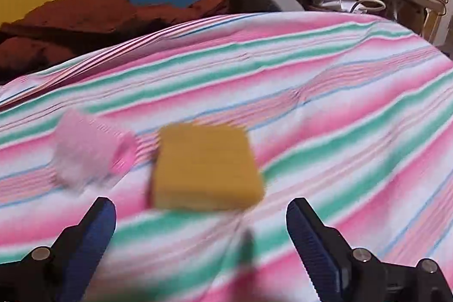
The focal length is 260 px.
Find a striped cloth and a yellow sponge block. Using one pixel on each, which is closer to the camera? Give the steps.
Striped cloth: at (361, 120), depth ≈ 22.0 cm
Yellow sponge block: at (205, 169), depth ≈ 15.3 cm
Compare the depths: 15.3 < 22.0
Closer: yellow sponge block
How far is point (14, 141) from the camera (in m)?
0.22
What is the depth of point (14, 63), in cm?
36.8
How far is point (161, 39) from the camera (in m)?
0.30
